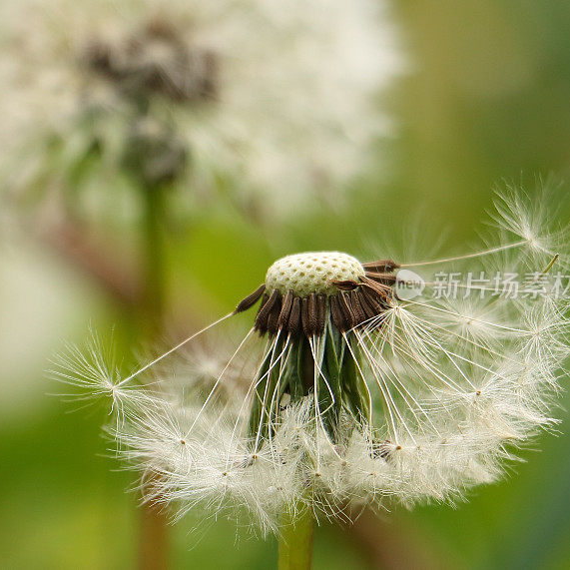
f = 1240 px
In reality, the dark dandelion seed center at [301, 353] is 13 millimeters wide.
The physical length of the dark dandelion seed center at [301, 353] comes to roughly 19 millimeters.
